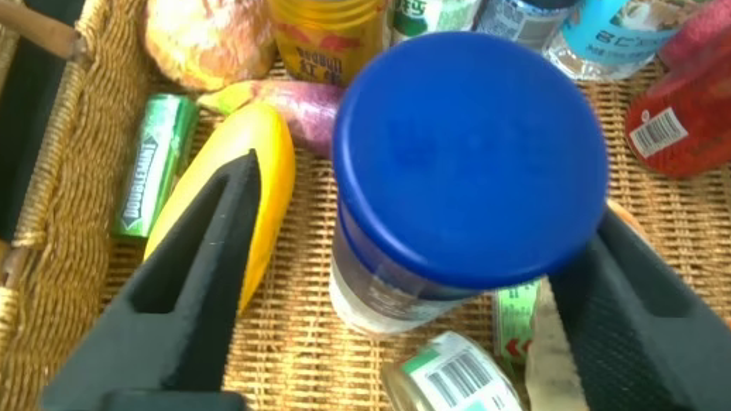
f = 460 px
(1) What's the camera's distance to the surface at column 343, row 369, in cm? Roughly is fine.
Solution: approx. 24cm
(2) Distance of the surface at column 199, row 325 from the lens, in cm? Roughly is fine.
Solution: approx. 8cm
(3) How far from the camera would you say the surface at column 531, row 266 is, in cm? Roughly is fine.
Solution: approx. 7cm
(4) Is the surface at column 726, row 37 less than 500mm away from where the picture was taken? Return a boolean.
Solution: true
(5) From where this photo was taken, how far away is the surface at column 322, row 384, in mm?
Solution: approx. 237mm
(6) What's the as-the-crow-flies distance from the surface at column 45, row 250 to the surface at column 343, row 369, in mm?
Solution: approx. 152mm
